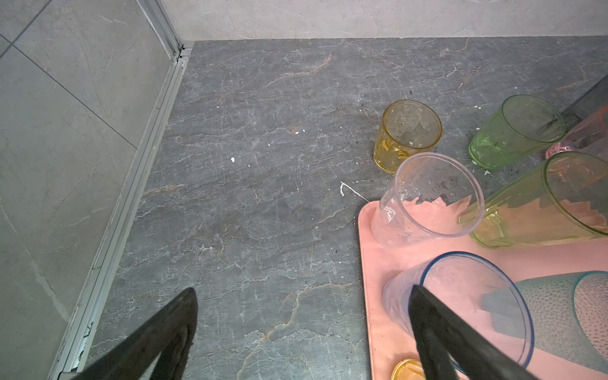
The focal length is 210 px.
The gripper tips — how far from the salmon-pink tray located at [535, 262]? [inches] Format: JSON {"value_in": 15.9}
